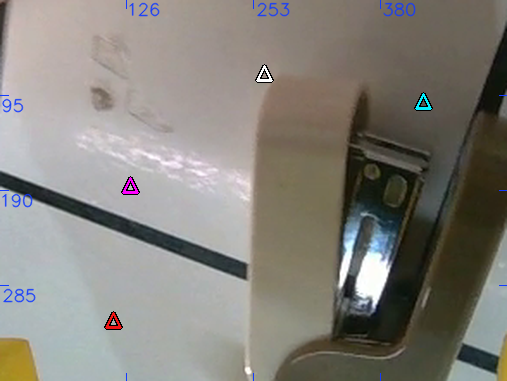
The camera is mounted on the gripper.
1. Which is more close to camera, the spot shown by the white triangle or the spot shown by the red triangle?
The spot shown by the white triangle is closer.
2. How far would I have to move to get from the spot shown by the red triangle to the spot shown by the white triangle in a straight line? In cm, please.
Estimated: 7.1 centimeters.
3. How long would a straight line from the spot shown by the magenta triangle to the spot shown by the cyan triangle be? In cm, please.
Around 6.4 centimeters, point to point.
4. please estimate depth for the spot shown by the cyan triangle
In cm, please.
Roughly 12.2 centimeters.
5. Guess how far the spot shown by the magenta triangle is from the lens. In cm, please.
Around 14.7 centimeters.
